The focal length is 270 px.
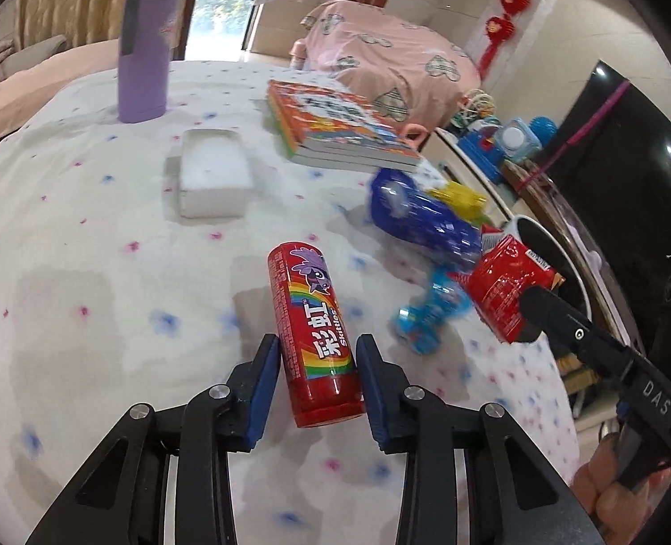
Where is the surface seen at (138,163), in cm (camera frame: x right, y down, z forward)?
(-16.8, -9.5, 17.8)

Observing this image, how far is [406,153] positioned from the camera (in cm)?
29.9

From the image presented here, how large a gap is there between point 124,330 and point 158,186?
118mm

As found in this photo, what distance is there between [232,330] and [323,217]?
117 millimetres

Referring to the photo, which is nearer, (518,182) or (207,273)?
(207,273)

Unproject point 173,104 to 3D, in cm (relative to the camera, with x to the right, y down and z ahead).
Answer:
(-19.4, -20.9, 24.8)

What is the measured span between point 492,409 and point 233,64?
0.599 meters

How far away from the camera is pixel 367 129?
301mm

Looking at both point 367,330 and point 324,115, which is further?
point 324,115

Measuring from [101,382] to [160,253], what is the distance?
0.286 feet

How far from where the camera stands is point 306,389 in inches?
3.76

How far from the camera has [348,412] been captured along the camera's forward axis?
93mm

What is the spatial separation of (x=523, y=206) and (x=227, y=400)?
1.185 metres

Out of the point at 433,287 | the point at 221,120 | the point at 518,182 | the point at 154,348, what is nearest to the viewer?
the point at 154,348

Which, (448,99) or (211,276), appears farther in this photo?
(448,99)

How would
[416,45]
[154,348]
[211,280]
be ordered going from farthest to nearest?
1. [416,45]
2. [211,280]
3. [154,348]

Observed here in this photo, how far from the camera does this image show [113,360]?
101 mm

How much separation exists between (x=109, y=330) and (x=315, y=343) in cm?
11.3

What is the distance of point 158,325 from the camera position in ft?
0.404

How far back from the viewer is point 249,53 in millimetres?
2386

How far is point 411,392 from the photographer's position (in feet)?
0.246

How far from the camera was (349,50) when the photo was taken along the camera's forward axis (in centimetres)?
115.3

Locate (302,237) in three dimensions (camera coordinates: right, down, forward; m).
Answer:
(-0.024, -0.025, 0.197)
